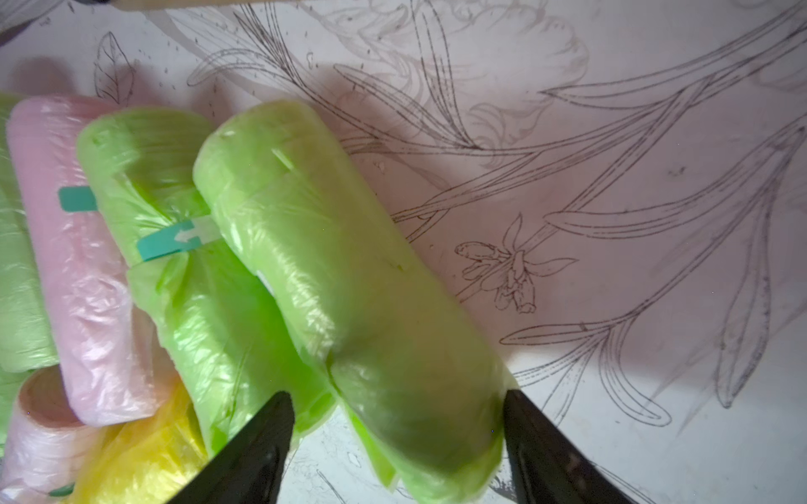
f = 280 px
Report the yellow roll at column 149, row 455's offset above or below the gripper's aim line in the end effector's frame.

5.1 centimetres down

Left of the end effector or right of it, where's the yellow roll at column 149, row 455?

left

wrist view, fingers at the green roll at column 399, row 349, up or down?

up

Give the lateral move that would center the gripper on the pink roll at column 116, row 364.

13.1 centimetres to the left

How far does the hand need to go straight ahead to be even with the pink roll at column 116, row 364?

approx. 3.1 centimetres

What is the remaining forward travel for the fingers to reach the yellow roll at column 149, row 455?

approx. 1.3 centimetres

